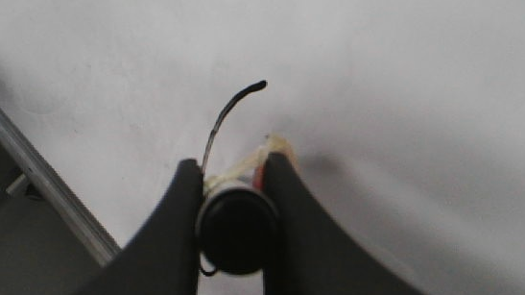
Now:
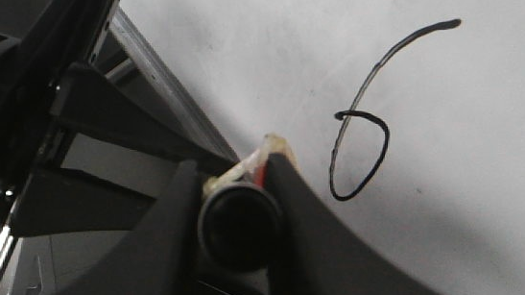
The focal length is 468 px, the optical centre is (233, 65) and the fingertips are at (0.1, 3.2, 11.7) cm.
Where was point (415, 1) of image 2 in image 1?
[228, 66]
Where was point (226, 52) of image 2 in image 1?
[89, 134]
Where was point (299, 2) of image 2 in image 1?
[140, 78]
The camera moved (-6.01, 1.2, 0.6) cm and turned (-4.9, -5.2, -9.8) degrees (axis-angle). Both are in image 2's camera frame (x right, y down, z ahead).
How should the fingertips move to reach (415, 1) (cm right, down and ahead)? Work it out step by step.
Same point in image 1: (228, 66)
Lens distortion: small
With the camera's turn undone = (228, 66) rotated by (4.9, 5.2, 9.8) degrees = (274, 29)
Parallax in x = 274 - 415 = -141 px
Pixels from centre = 274 - 233 = 41 px
Depth = (focal length * move right - pixels from centre * move ahead) / parallax = (468 * (-6.01) - 41 * 0.6) / (-141) = (-2812.68 - 24.6) / (-141) = -2837.28 / (-141) = 20.1 cm
Right of the camera = (x - centre x) * depth / focal length = (415 - 233) * 20.1 / 468 = 7.8 cm
Down from the camera = (y - centre y) * depth / focal length = (1 - 65) * 20.1 / 468 = -2.7 cm
From the fingertips = (right, down, depth) - fingertips = (7.8, -2.7, 20.1) - (0.1, 3.2, 11.7) = (7.7, -5.9, 8.4) cm
Between the fingers? no
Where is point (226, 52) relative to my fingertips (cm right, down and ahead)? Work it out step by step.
Same point in image 1: (89, 134)
Lens distortion: small
With the camera's turn undone = (89, 134) rotated by (4.9, 5.2, 9.8) degrees = (129, 71)
Parallax in x = 129 - 226 = -97 px
Pixels from centre = 129 - 233 = -104 px
Depth = (focal length * move right - pixels from centre * move ahead) / parallax = (468 * (-6.01) - (-104) * 0.6) / (-97) = (-2812.68 - (-62.4)) / (-97) = -2750.28 / (-97) = 28.4 cm
Right of the camera = (x - centre x) * depth / focal length = (226 - 233) * 28.4 / 468 = -0.4 cm
Down from the camera = (y - centre y) * depth / focal length = (52 - 65) * 28.4 / 468 = -0.8 cm
From the fingertips = (right, down, depth) - fingertips = (-0.4, -0.8, 28.4) - (0.1, 3.2, 11.7) = (-0.5, -4.0, 16.7) cm
Between the fingers? no
